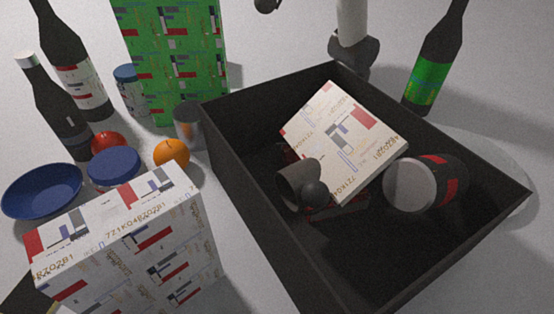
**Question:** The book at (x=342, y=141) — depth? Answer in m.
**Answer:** About 0.437 m.

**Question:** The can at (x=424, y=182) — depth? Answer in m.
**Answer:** About 0.361 m.

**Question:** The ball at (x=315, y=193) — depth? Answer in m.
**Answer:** About 0.390 m.

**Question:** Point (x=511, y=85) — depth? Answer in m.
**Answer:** About 0.859 m.

